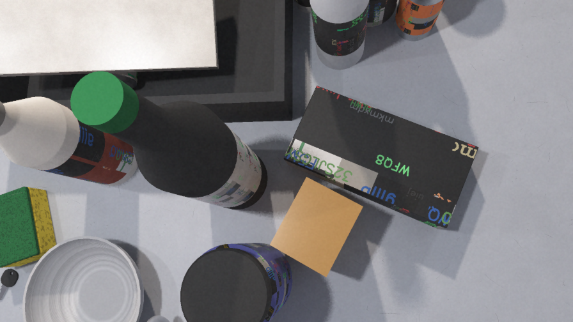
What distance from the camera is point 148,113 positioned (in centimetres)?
24.4

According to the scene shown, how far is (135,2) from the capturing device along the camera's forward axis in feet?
1.56

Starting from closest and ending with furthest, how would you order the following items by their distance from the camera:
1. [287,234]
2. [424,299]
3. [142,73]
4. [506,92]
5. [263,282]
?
[263,282]
[287,234]
[424,299]
[506,92]
[142,73]

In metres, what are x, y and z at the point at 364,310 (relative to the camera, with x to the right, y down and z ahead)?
(0.088, 0.168, 0.463)

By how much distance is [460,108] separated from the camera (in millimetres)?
491

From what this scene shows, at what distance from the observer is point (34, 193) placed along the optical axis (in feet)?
1.70

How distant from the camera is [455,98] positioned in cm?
49.4

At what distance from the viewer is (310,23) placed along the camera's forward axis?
1.762 feet

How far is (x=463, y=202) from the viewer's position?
471mm

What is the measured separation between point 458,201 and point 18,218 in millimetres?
523

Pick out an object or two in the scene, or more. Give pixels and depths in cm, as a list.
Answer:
- bottle [174, 142]: 28.0 cm
- bowl [84, 284]: 50.8 cm
- block [316, 226]: 39.6 cm
- box [381, 157]: 44.8 cm

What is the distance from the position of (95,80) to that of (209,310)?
213mm

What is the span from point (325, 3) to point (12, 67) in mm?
364

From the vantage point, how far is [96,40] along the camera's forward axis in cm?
47.7

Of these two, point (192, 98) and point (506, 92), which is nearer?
point (192, 98)

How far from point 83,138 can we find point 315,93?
0.25m

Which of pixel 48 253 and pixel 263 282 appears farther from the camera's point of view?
pixel 48 253

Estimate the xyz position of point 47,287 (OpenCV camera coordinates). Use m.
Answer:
(-0.285, 0.151, 0.493)
